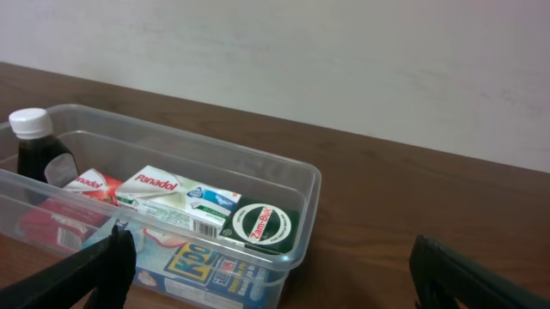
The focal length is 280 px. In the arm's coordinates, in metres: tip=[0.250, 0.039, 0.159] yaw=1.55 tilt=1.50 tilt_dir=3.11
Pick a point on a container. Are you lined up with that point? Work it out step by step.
Container: at (117, 142)
Going straight down, the gripper lands: below the image
Error right in the image ≈ -0.181 m
Error up in the image ≈ 0.230 m
Image right, in the arm's axes = (cos(yaw), sin(yaw)) = (cos(1.55), sin(1.55)) = (0.021, 1.000)
Image up, in the arm's axes = (-sin(yaw), cos(yaw)) = (-1.000, 0.021)
Move = error right × image right + error up × image up = -0.181 × (0.021, 1.000) + 0.230 × (-1.000, 0.021) = (-0.234, -0.176) m
New position = tip + move = (0.250, 0.039) + (-0.234, -0.176) = (0.016, -0.137) m
Length of the move = √((-0.234)² + (-0.176)²) = 0.293 m
Lined up (within 0.02 m)? 0.293 ≥ 0.02, so no
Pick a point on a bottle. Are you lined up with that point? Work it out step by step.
Bottle: at (46, 164)
Going straight down, the gripper lands: below the image
Error right in the image ≈ -0.227 m
Error up in the image ≈ 0.176 m
Image right, in the arm's axes = (cos(yaw), sin(yaw)) = (cos(1.55), sin(1.55)) = (0.021, 1.000)
Image up, in the arm's axes = (-sin(yaw), cos(yaw)) = (-1.000, 0.021)
Move = error right × image right + error up × image up = -0.227 × (0.021, 1.000) + 0.176 × (-1.000, 0.021) = (-0.181, -0.223) m
New position = tip + move = (0.250, 0.039) + (-0.181, -0.223) = (0.069, -0.184) m
Length of the move = √((-0.181)² + (-0.223)²) = 0.287 m
Lined up (within 0.02 m)? 0.287 ≥ 0.02, so no
